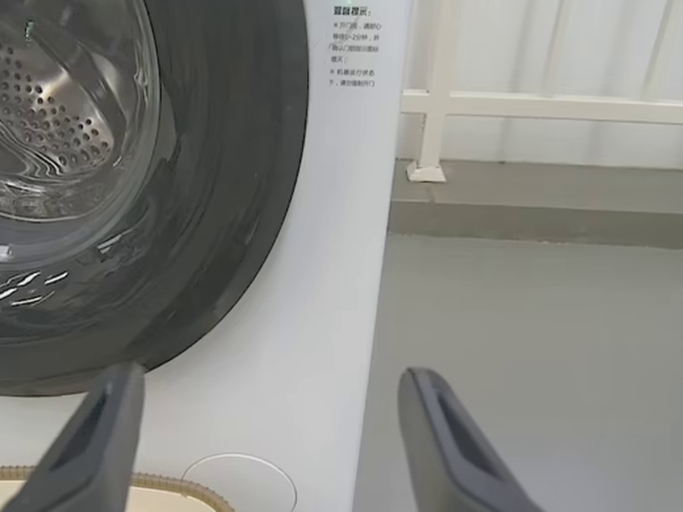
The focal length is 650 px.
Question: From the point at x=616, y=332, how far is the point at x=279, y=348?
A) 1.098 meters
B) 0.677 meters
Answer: B

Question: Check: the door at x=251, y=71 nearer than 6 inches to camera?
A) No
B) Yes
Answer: A

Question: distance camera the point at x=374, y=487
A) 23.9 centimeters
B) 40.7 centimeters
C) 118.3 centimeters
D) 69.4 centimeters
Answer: D

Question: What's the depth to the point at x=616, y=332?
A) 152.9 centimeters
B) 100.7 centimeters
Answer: B

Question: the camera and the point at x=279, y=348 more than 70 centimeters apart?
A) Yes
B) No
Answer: B

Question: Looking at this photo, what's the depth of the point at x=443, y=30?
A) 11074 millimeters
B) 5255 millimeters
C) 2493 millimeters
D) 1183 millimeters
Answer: D

